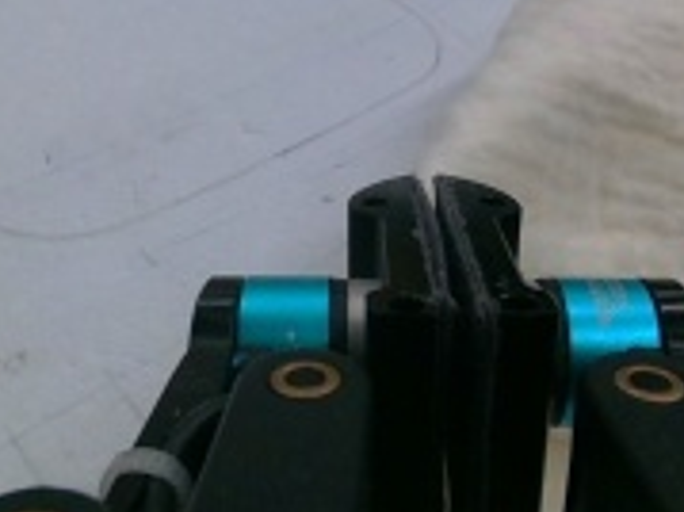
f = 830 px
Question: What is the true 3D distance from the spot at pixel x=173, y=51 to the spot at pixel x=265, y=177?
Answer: approximately 55 mm

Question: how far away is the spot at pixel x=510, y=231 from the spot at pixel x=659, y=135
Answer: approximately 86 mm

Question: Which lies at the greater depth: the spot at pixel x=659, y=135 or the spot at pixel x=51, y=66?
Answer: the spot at pixel x=51, y=66

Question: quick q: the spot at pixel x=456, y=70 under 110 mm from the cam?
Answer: no

